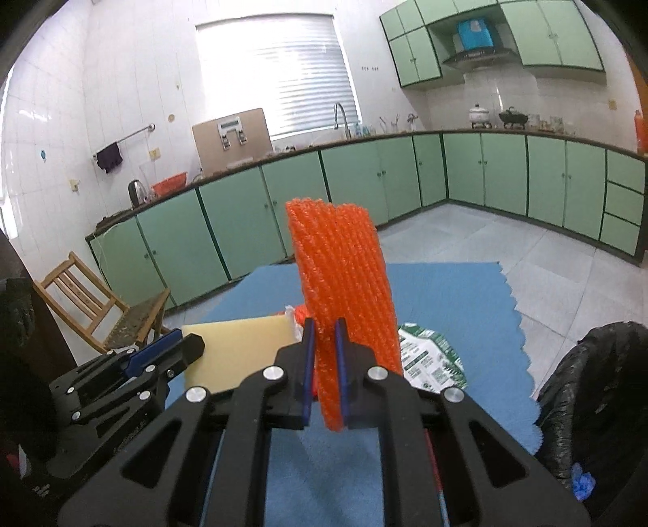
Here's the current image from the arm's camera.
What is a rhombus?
A rhombus is a four-sided shape whose sides are all the same length.
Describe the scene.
A black two-jawed gripper holds an upright orange, bubbly-textured item over a table with a blue scalloped covering. A yellow item and a green-and-white packet also lie on the table. Behind it is a white-tiled kitchen with a curved run of green cabinets, a window and a wooden chair.
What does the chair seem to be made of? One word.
Wood
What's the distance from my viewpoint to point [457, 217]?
It's 1.89 metres away.
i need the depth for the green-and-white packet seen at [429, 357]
That's 0.23 metres.
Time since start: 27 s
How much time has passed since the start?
27 seconds
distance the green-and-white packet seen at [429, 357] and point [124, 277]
Just about 1.74 metres.
